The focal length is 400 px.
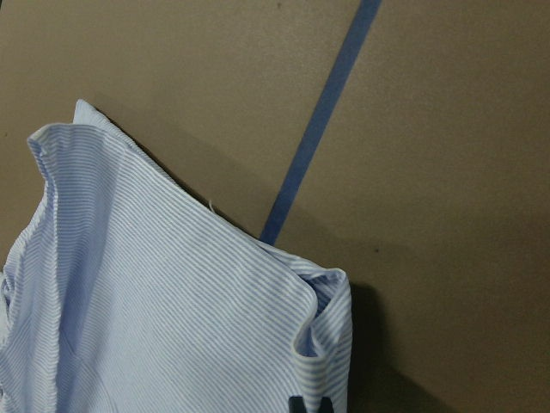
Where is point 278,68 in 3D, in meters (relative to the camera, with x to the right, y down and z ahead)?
(0.002, -0.074, 0.215)

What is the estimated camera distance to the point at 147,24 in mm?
278

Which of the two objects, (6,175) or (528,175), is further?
(6,175)

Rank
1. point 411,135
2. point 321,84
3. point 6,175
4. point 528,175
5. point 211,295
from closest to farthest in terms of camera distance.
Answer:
point 528,175 < point 411,135 < point 321,84 < point 211,295 < point 6,175

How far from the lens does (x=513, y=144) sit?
15.3 centimetres

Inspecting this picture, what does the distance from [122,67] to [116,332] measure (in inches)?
7.48

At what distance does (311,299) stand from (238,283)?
0.146ft

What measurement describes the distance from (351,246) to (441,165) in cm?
5.4

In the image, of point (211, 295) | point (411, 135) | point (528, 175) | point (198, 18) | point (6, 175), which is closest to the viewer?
point (528, 175)

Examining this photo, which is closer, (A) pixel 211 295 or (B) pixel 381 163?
(B) pixel 381 163

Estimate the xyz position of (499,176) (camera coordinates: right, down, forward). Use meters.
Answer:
(0.088, -0.011, 0.156)

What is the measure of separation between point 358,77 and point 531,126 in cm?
7.6

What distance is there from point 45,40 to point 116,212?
19.9 centimetres

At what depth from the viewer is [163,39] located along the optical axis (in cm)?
26.8

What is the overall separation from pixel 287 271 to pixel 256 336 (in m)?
0.040

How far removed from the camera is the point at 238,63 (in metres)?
0.231

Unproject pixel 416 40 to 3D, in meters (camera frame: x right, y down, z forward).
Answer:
(0.062, -0.073, 0.175)

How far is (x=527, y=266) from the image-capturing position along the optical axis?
0.491 ft

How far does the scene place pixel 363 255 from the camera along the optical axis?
0.606 ft

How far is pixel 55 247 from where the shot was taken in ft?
0.968

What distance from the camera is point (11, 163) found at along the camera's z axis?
1.259 feet

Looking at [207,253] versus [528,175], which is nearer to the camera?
[528,175]

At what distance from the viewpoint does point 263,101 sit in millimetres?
220
